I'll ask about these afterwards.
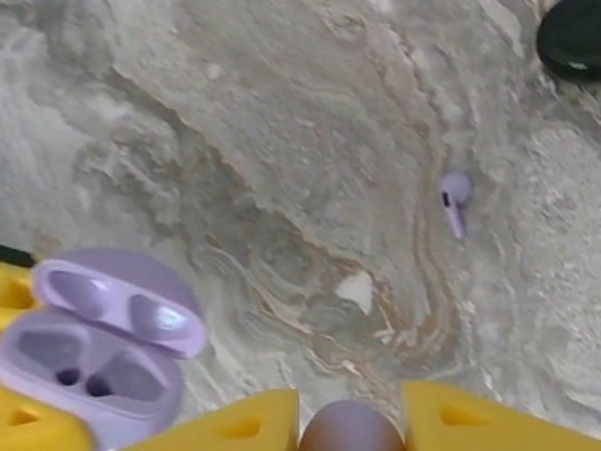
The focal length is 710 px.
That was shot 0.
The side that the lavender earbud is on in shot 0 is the right.
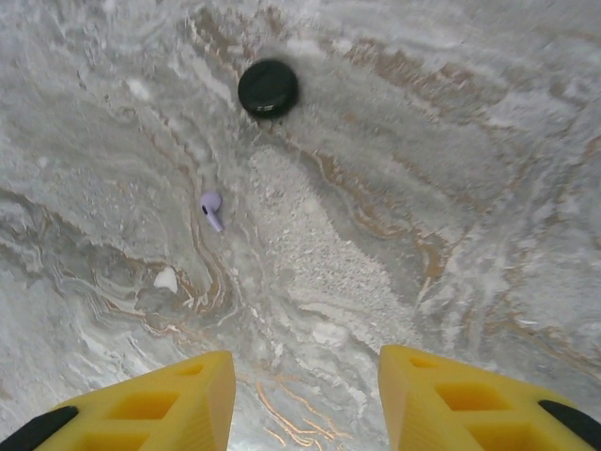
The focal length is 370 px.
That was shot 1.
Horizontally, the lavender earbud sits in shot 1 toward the left.
